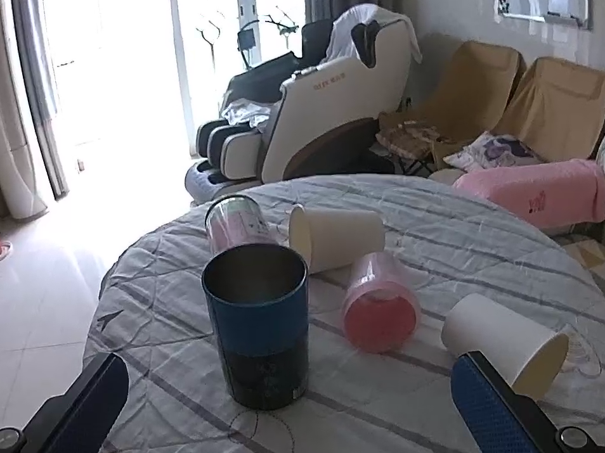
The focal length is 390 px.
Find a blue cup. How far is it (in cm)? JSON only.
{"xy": [258, 284], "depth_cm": 26.5}
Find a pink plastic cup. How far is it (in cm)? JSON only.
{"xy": [382, 312], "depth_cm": 29.1}
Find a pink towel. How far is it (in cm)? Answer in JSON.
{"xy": [550, 195], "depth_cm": 91.6}
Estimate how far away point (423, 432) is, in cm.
23.3
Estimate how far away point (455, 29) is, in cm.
187.9
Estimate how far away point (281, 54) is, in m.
2.256
